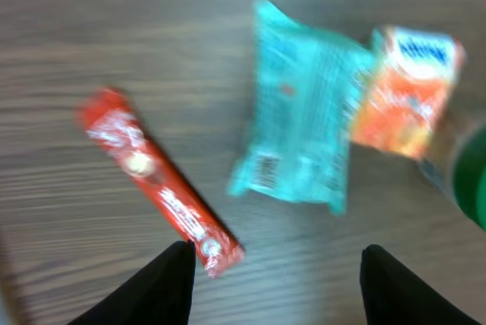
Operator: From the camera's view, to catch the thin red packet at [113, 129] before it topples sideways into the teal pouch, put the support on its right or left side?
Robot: right
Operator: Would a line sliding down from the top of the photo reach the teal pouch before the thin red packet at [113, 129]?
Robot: yes
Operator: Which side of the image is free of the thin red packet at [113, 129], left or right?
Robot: right
